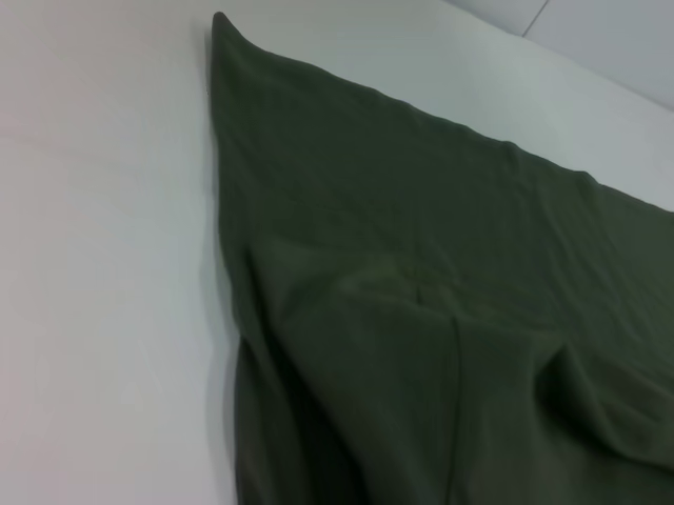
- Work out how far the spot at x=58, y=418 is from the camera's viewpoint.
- 19.8 centimetres
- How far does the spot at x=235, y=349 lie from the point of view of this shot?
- 25.1 centimetres
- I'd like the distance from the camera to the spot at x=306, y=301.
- 28.5 centimetres
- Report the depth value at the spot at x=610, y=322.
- 40.9 centimetres
